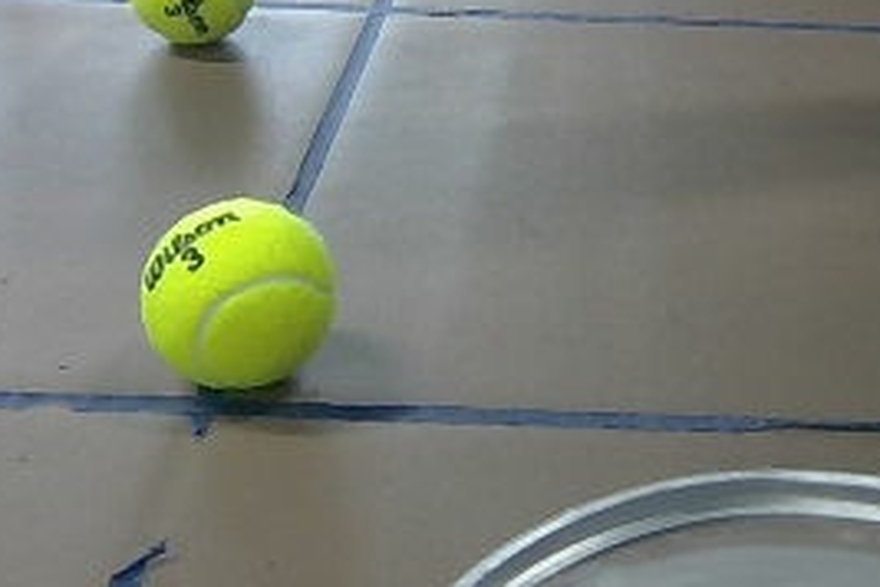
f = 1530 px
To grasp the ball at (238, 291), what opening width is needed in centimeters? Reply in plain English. 6.5cm or so.
